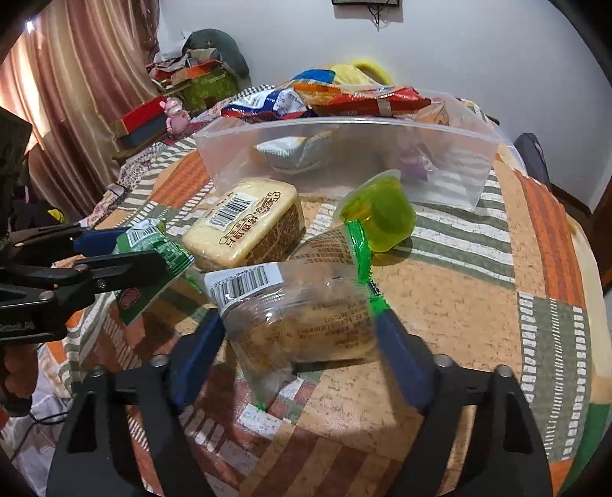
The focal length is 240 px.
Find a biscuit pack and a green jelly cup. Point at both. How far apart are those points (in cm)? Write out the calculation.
Biscuit pack: pixel (245, 222), depth ≈ 14.1 cm
Green jelly cup: pixel (383, 214), depth ≈ 12.5 cm
Offset in the image plane ≈ 8.0 cm
Depth offset = 14.1 − 12.5 = 1.6 cm
Distance = √(offset in the image plane² + depth offset²) = √(8.0² + 1.6²) = 8.2 cm
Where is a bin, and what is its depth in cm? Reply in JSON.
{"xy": [344, 161], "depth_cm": 17.0}
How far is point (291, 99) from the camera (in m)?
0.20
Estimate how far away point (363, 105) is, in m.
0.16
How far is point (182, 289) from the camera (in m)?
0.15
